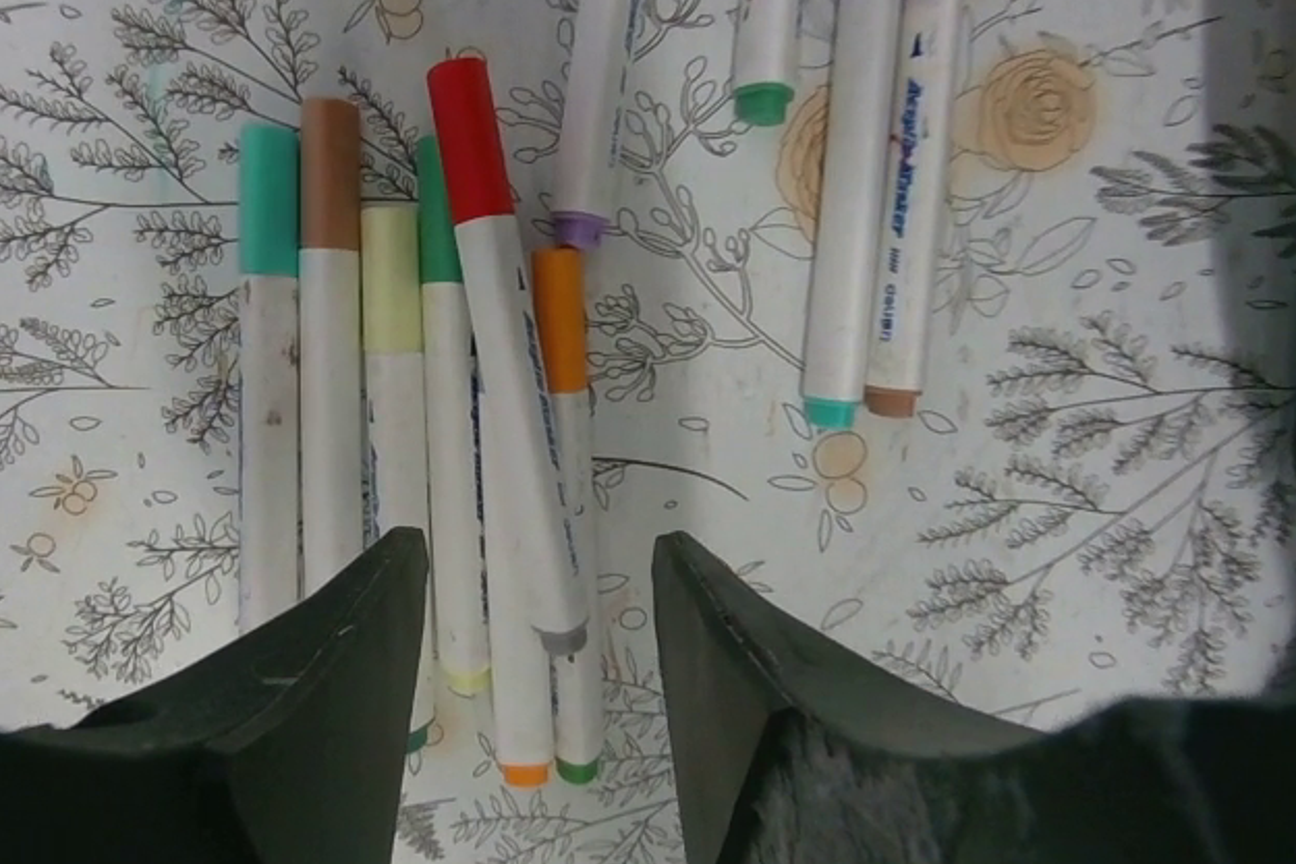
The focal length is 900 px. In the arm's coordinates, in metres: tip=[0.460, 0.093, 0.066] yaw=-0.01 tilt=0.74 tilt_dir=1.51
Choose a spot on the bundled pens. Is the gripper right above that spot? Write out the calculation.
Bundled pens: at (330, 411)
Going straight down, the gripper lands at: (532, 504)
Gap right in the image ≈ -0.042 m
Gap up in the image ≈ 0.019 m
Image right, in the arm's axes = (cos(yaw), sin(yaw)) = (cos(-0.01), sin(-0.01)) = (1.000, -0.010)
Image up, in the arm's axes = (-sin(yaw), cos(yaw)) = (0.010, 1.000)
Move = gap right * image right + gap up * image up = -0.042 * (1.000, -0.010) + 0.019 * (0.010, 1.000) = (-0.042, 0.019) m
Target = tip + move = (0.460, 0.093) + (-0.042, 0.019) = (0.418, 0.112) m
Distance to move = sqrt((-0.042)^2 + 0.019^2) = 0.046 m
Lined up (within 0.02 m)? 0.046 >= 0.02, so no
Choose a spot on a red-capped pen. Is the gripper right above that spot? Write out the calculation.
Red-capped pen: at (496, 286)
Going straight down, the gripper lands at: (532, 504)
Gap right in the image ≈ -0.007 m
Gap up in the image ≈ 0.045 m
Image right, in the arm's axes = (cos(yaw), sin(yaw)) = (cos(-0.01), sin(-0.01)) = (1.000, -0.010)
Image up, in the arm's axes = (-sin(yaw), cos(yaw)) = (0.010, 1.000)
Move = gap right * image right + gap up * image up = -0.007 * (1.000, -0.010) + 0.045 * (0.010, 1.000) = (-0.007, 0.045) m
Target = tip + move = (0.460, 0.093) + (-0.007, 0.045) = (0.453, 0.138) m
Distance to move = sqrt((-0.007)^2 + 0.045^2) = 0.046 m
Lined up (within 0.02 m)? 0.046 >= 0.02, so no
